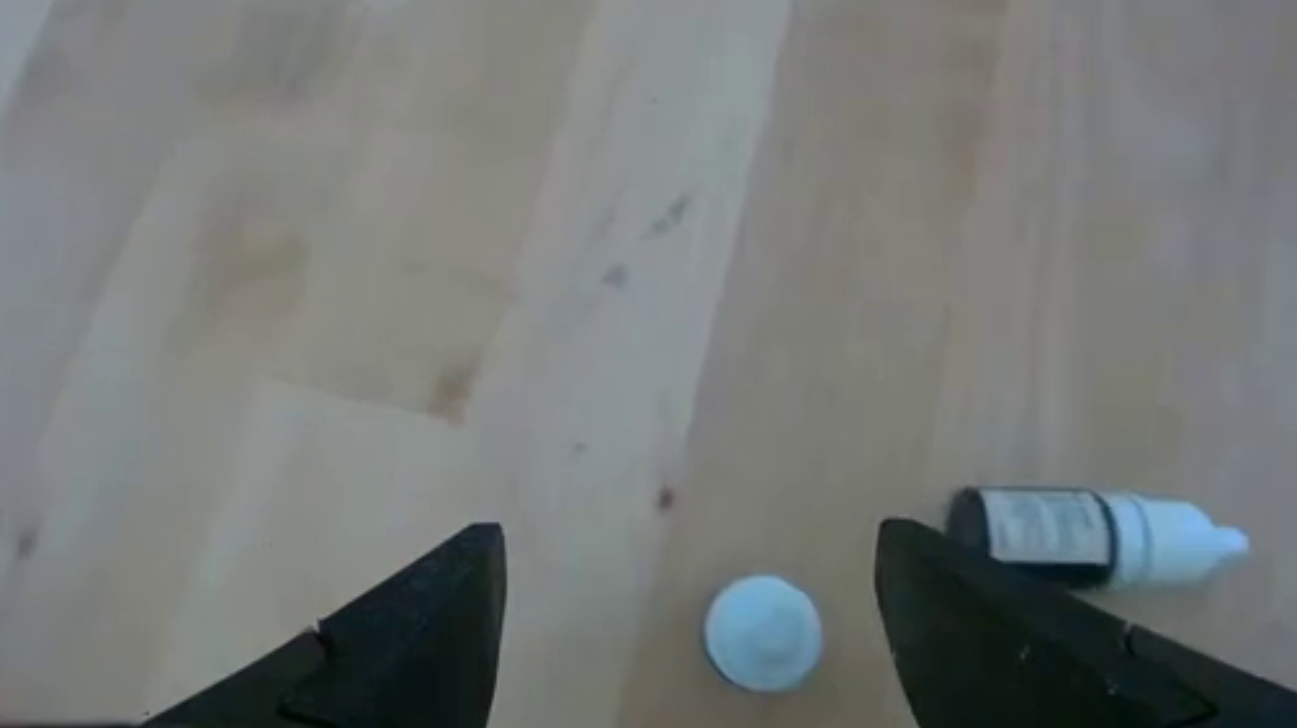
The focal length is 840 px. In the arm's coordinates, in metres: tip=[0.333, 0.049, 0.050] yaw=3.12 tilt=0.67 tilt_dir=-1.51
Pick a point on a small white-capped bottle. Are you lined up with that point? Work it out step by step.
Small white-capped bottle: at (1092, 538)
Going straight down, the gripper lands at: (682, 589)
Offset right in the picture: about 0.068 m
Offset up in the picture: about 0.005 m
Picture right, in the arm's axes = (cos(yaw), sin(yaw)) = (cos(3.12), sin(3.12)) = (-1.000, 0.022)
Picture up, in the arm's axes = (-sin(yaw), cos(yaw)) = (-0.022, -1.000)
Move = offset right * picture right + offset up * picture up = 0.068 * (-1.000, 0.022) + 0.005 * (-0.022, -1.000) = (-0.068, -0.004) m
Goal = tip + move = (0.333, 0.049) + (-0.068, -0.004) = (0.265, 0.045) m
Distance to move = sqrt((-0.068)^2 + (-0.004)^2) = 0.068 m
Lined up (within 0.02 m)? 0.068 >= 0.02, so no
